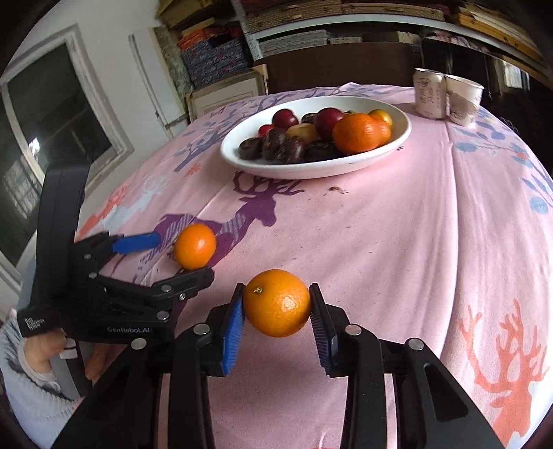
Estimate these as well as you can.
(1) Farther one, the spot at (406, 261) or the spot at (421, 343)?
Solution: The spot at (406, 261)
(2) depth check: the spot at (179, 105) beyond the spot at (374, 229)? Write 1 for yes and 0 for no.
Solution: 1
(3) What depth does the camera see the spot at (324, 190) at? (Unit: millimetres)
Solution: 204 millimetres
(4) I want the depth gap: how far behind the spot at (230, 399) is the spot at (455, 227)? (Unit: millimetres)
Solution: 36 millimetres
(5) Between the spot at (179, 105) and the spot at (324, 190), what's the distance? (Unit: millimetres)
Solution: 1592 millimetres
